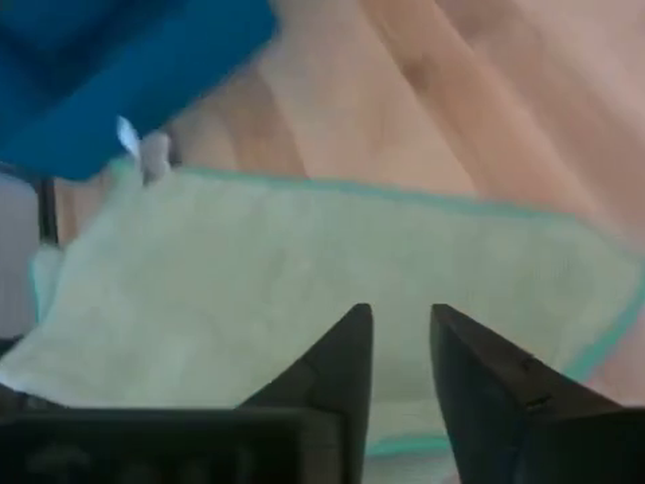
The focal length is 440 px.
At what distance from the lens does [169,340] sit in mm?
304

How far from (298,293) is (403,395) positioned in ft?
0.286

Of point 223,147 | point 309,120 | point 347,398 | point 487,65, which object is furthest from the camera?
point 223,147

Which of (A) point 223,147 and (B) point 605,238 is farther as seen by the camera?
(A) point 223,147

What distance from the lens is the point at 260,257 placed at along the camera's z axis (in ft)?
0.952

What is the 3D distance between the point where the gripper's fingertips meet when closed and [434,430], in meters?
0.128

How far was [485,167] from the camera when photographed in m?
0.236

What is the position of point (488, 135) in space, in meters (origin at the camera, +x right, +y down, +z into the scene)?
(0.094, -0.061, 0.241)

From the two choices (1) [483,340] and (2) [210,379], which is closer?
(1) [483,340]

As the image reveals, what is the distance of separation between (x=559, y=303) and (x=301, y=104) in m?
0.214

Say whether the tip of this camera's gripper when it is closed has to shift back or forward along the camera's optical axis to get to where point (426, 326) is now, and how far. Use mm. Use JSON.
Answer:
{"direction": "forward", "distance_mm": 117}

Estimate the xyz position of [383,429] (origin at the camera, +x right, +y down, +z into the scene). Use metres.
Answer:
(0.031, 0.096, 0.219)

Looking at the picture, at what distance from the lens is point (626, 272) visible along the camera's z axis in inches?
7.41

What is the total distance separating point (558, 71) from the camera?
232 millimetres

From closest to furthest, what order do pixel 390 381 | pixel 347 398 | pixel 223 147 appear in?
pixel 347 398, pixel 390 381, pixel 223 147

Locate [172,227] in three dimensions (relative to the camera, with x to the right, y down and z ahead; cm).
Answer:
(-11.1, -1.0, 33.7)

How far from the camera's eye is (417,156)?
10.15 inches

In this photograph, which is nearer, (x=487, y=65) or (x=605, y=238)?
(x=605, y=238)

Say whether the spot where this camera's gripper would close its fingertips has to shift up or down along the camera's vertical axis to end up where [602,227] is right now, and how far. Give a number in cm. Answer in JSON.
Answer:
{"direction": "up", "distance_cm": 2.6}

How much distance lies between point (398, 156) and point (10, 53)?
0.396m

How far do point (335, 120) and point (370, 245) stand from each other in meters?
0.096

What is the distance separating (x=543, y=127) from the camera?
0.745 ft

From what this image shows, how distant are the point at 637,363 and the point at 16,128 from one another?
45.9 cm

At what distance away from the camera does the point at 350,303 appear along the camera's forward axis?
0.818 ft

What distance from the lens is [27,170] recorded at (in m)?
0.370

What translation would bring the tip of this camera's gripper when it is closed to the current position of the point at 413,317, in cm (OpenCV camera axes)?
(2.9, 2.1, 12.2)

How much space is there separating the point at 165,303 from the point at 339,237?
138mm
